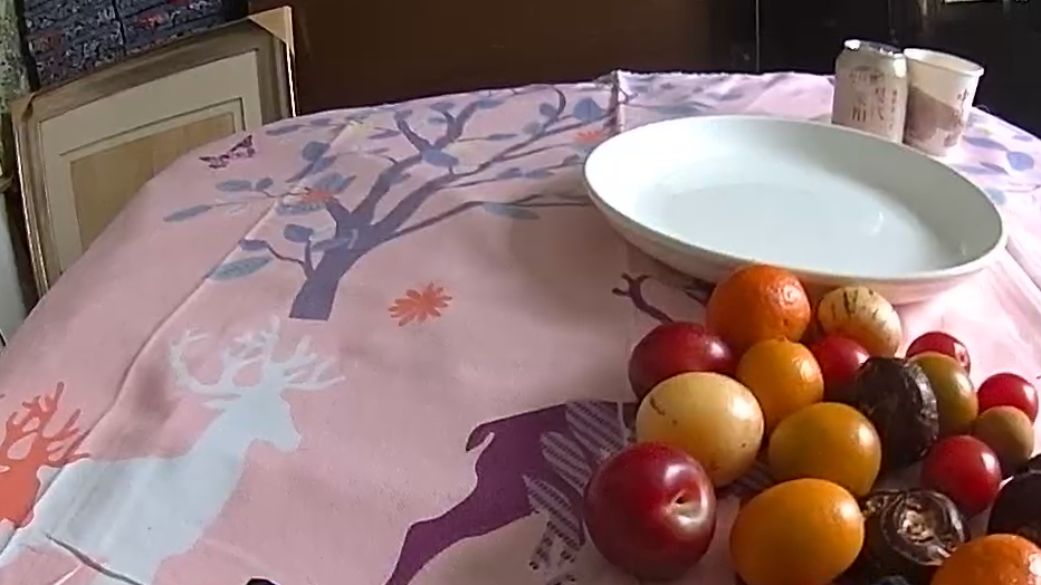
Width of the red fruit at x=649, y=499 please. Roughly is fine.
Looks like 4 cm.
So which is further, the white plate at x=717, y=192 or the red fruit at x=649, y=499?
The white plate is farther.
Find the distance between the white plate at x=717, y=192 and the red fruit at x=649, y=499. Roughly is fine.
Straight line: 30 cm.
